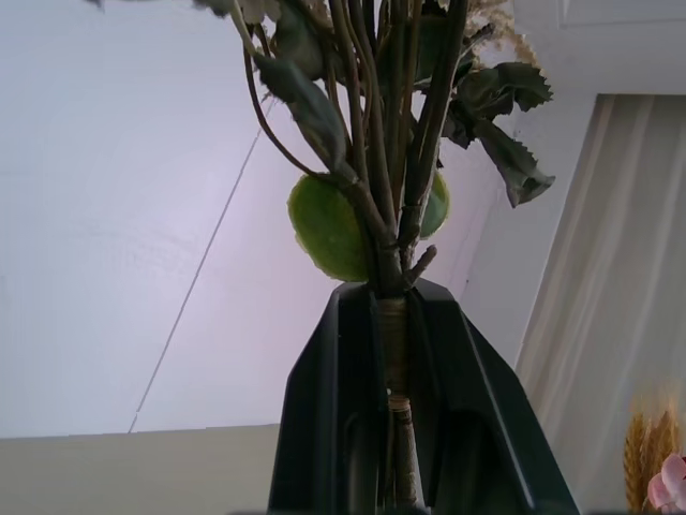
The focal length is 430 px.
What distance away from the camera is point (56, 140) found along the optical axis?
1.567 ft

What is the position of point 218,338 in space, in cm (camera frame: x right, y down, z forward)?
(-22.9, 14.4, 77.7)

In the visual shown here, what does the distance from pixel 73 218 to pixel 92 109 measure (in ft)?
0.44

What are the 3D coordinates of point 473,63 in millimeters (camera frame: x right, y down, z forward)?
(33, -50, 106)

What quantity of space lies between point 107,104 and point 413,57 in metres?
0.54

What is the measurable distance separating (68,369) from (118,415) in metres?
0.13

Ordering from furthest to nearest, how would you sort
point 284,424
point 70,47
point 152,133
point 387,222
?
1. point 152,133
2. point 70,47
3. point 387,222
4. point 284,424

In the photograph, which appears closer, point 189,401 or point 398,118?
point 398,118

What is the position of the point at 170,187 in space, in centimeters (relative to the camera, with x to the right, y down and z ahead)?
(-25.1, -10.8, 61.5)

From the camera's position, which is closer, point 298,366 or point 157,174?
point 298,366

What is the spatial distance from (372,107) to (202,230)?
0.64 metres

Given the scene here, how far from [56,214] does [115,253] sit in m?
0.09

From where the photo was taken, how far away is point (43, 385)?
0.54 meters

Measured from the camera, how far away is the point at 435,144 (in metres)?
0.09

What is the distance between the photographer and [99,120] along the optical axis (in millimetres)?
510

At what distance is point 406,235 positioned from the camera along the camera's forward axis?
0.286ft

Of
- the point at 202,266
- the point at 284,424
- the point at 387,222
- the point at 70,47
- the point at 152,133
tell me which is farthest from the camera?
the point at 202,266

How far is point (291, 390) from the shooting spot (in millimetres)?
69

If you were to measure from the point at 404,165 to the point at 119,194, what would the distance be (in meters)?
0.56

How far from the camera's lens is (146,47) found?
531 millimetres

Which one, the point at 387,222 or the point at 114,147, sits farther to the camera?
the point at 114,147

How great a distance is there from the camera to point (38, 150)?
466 mm

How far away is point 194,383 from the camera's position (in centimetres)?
75.9
